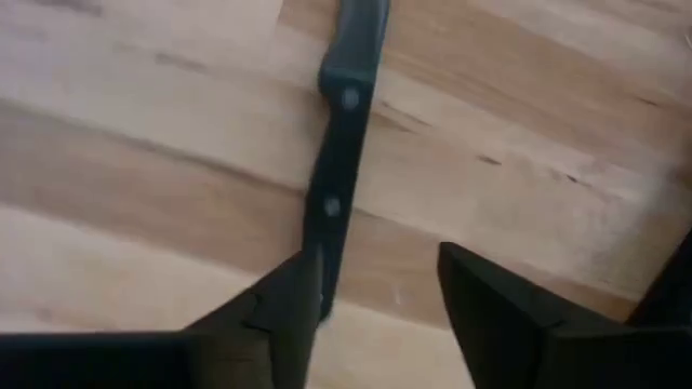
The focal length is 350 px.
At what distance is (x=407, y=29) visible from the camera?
129 mm

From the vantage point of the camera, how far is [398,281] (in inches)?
6.40

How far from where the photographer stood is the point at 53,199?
0.142 meters

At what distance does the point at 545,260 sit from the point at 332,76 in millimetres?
128

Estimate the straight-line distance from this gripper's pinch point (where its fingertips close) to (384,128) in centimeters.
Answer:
5.5

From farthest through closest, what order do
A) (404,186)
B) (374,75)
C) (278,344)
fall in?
1. (404,186)
2. (374,75)
3. (278,344)

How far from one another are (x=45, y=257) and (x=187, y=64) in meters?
0.106

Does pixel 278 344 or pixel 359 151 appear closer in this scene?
pixel 278 344

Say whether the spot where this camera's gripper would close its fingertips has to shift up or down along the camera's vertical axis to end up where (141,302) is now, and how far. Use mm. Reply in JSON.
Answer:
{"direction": "down", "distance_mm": 30}

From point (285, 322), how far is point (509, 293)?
45mm

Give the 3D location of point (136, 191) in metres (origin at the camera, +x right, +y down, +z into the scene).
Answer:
(-0.089, -0.001, 0.142)

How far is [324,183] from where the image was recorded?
5.40 inches

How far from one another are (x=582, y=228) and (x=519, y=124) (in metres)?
0.060

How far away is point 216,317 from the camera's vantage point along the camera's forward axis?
6.2cm

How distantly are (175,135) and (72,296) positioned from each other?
0.091 m

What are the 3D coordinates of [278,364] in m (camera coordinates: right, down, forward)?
(-0.013, 0.030, 0.062)

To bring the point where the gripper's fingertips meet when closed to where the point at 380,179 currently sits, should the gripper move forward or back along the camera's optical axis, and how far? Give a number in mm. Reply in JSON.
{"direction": "forward", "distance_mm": 37}

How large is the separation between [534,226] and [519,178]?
25 millimetres

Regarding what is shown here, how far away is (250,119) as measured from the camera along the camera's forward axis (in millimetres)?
136

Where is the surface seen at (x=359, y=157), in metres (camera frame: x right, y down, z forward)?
(0.002, -0.014, 0.134)

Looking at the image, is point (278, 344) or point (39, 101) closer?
point (278, 344)

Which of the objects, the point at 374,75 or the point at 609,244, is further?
the point at 609,244

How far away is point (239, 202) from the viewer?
0.480 feet

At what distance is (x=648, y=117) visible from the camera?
0.144m

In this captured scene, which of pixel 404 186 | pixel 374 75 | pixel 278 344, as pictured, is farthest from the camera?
pixel 404 186

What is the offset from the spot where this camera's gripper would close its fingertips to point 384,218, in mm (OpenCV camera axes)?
(3, -8, 43)

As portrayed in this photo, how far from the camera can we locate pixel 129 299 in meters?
0.158
